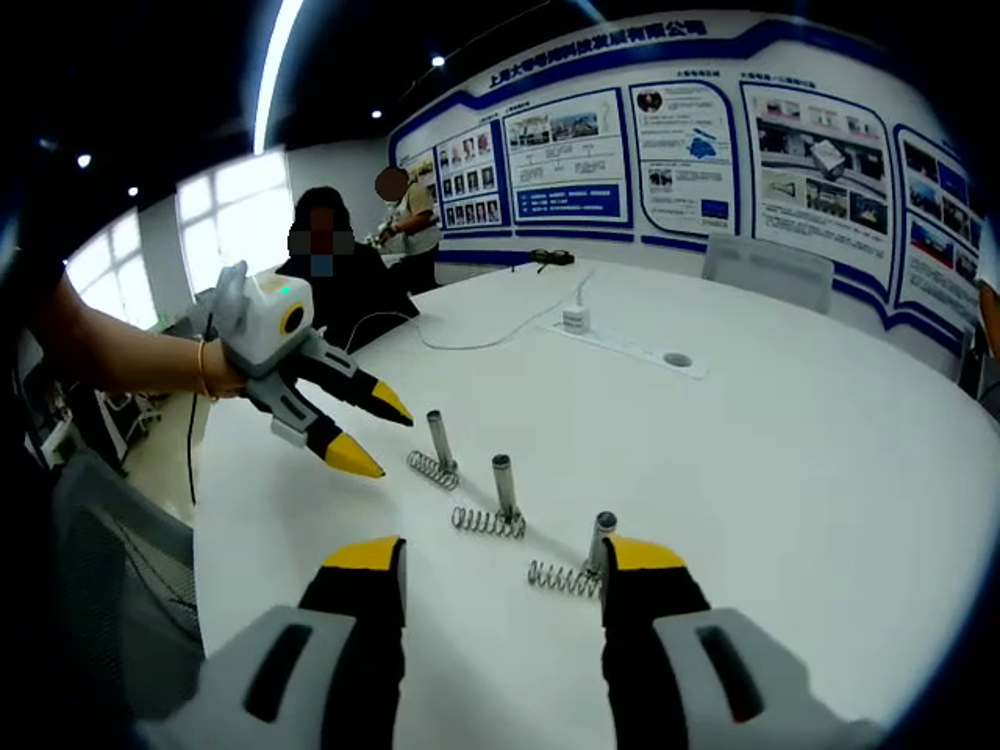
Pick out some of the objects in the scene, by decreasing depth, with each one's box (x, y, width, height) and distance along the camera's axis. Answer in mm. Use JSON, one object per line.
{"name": "white power adapter", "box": [562, 305, 29, 29], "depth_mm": 484}
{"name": "metal spring", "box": [406, 450, 53, 41], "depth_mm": 277}
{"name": "metal cylindrical pin", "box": [427, 409, 31, 64], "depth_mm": 271}
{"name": "metal spring", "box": [452, 506, 75, 33], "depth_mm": 227}
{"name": "metal cylindrical pin", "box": [492, 455, 28, 67], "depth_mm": 196}
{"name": "metal spring", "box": [528, 561, 74, 37], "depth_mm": 176}
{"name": "metal cylindrical pin", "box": [584, 511, 33, 64], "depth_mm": 149}

